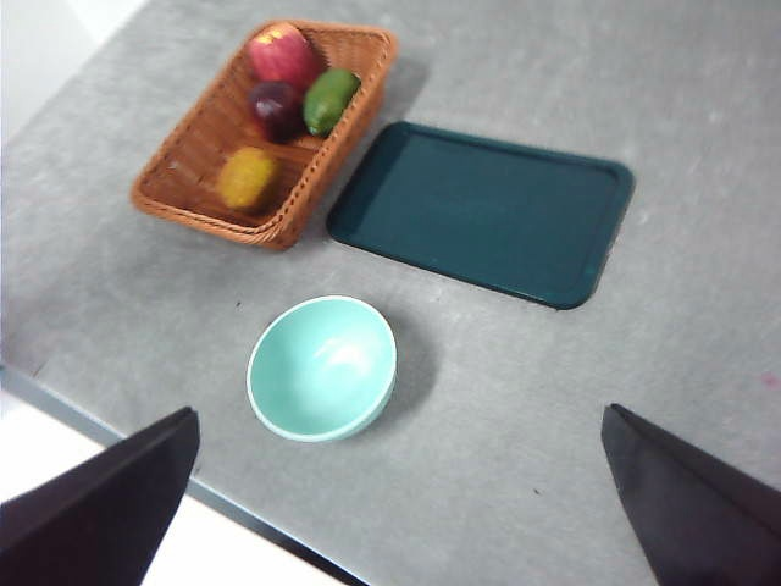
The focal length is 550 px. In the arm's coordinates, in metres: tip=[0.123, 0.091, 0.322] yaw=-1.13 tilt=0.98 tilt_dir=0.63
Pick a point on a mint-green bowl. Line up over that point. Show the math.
Mint-green bowl: at (323, 368)
Where the gripper would land: (518, 582)
Gap right in the picture: about -0.148 m
Gap up in the picture: about 0.166 m
Picture right, in the arm's axes = (cos(yaw), sin(yaw)) = (cos(-1.13), sin(-1.13)) = (0.427, -0.904)
Picture up, in the arm's axes = (-sin(yaw), cos(yaw)) = (0.904, 0.427)
Move = gap right * picture right + gap up * picture up = -0.148 * (0.427, -0.904) + 0.166 * (0.904, 0.427) = (0.087, 0.205) m
Target = tip + move = (0.123, 0.091) + (0.087, 0.205) = (0.210, 0.296) m
Length of the move = sqrt(0.087^2 + 0.205^2) = 0.223 m
Lined up before the move (within 0.02 m)? 0.223 >= 0.02, so no
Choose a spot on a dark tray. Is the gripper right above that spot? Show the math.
Dark tray: at (482, 211)
Where the gripper would land: (518, 582)
Gap right in the picture: about 0.001 m
Gap up in the picture: about 0.314 m
Picture right, in the arm's axes = (cos(yaw), sin(yaw)) = (cos(-1.13), sin(-1.13)) = (0.427, -0.904)
Picture up, in the arm's axes = (-sin(yaw), cos(yaw)) = (0.904, 0.427)
Move = gap right * picture right + gap up * picture up = 0.001 * (0.427, -0.904) + 0.314 * (0.904, 0.427) = (0.284, 0.133) m
Target = tip + move = (0.123, 0.091) + (0.284, 0.133) = (0.407, 0.224) m
Length of the move = sqrt(0.284^2 + 0.133^2) = 0.314 m
Lined up (within 0.02 m)? 0.314 >= 0.02, so no
